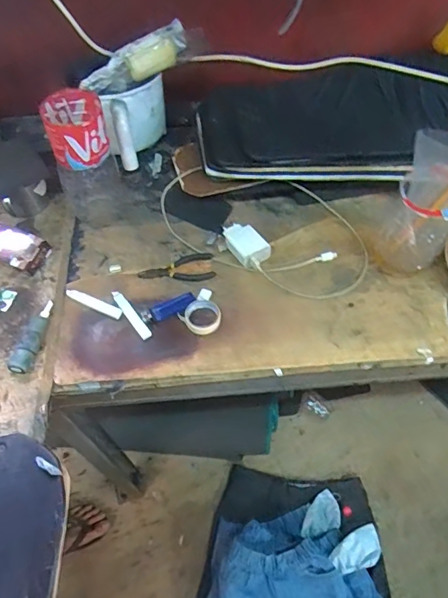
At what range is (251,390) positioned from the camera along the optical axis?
2.206ft

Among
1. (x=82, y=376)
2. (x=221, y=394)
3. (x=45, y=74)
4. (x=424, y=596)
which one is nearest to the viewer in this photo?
(x=82, y=376)

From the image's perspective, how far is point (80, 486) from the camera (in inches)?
49.06

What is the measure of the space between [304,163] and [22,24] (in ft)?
1.803

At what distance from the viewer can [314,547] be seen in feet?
3.599

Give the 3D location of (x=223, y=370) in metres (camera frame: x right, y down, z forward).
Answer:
(-0.001, 0.095, 0.609)

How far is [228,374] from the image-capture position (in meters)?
0.611

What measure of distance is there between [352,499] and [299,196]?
2.898ft

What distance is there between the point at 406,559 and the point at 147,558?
2.193 ft

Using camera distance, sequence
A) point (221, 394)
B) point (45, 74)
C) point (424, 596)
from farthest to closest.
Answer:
point (424, 596) > point (45, 74) > point (221, 394)

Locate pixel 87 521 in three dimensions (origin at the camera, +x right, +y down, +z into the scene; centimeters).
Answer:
(-35.9, 58.4, 117.8)

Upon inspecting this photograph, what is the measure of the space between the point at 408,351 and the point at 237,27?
2.714ft

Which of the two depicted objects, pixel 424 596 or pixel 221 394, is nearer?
pixel 221 394

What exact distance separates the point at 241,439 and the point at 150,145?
0.797 meters

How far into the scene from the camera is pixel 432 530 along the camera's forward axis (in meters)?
1.228

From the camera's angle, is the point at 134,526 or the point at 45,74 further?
the point at 134,526

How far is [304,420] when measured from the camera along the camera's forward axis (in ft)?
4.470

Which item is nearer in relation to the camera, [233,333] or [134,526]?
[233,333]

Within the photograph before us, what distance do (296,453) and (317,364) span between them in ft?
2.573

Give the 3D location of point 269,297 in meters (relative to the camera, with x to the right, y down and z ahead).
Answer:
(0.064, -0.002, 0.666)

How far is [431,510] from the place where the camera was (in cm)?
123.9

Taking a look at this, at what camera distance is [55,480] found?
497 millimetres

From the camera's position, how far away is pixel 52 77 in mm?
971
